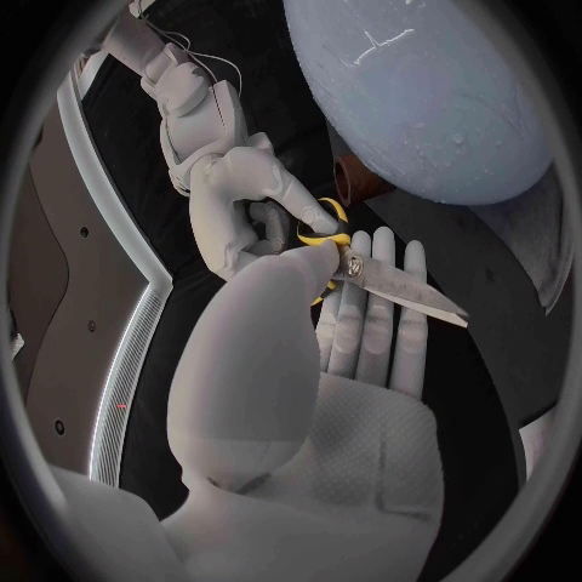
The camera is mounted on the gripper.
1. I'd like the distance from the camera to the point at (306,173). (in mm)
1023 millimeters
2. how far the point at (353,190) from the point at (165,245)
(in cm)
147.0 centimeters
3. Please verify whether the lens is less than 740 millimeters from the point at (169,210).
no
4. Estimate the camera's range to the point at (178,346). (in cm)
86.3 centimeters
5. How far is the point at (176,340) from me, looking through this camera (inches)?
35.5 inches
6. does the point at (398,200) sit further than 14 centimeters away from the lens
yes
